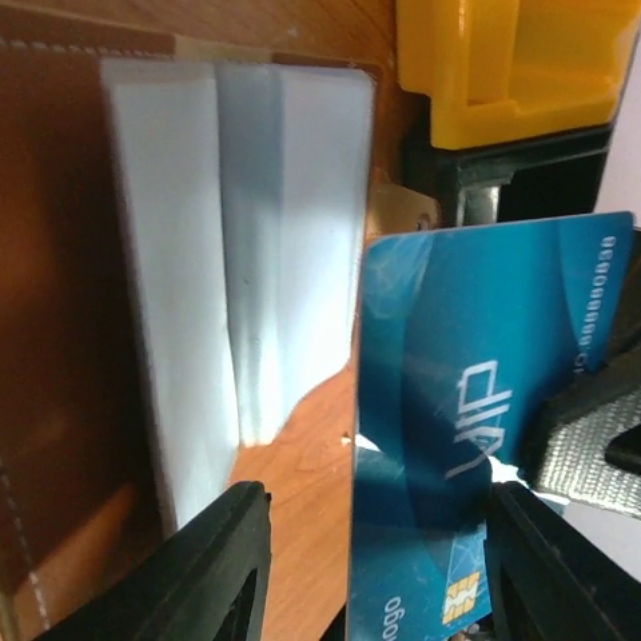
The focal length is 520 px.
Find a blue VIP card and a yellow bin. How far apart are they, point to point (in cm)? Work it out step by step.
Blue VIP card: at (484, 319), depth ≈ 8.1 cm
Yellow bin: at (484, 74), depth ≈ 16.9 cm
Difference in the image plane ≈ 8.2 cm
Depth difference = 16.9 − 8.1 = 8.8 cm
Total distance = √(difference in the image plane² + depth difference²) = √(8.2² + 8.8²) = 12.0 cm
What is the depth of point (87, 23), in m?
0.09
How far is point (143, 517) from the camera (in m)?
0.13
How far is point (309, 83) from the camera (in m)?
0.12
